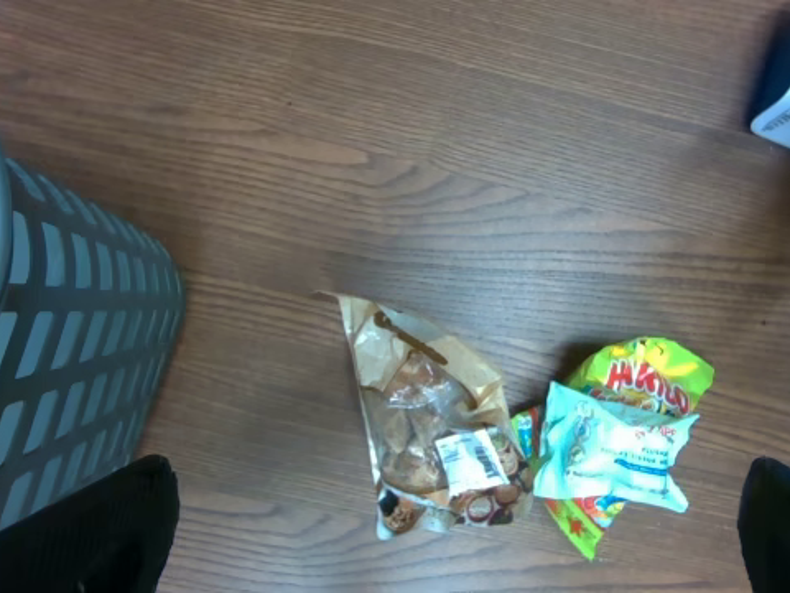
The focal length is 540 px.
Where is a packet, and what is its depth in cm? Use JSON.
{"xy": [446, 460], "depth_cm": 39.1}
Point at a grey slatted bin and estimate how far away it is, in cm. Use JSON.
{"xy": [51, 285], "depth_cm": 21.0}
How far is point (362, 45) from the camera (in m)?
0.427
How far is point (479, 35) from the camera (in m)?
0.436
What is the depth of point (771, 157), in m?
0.459
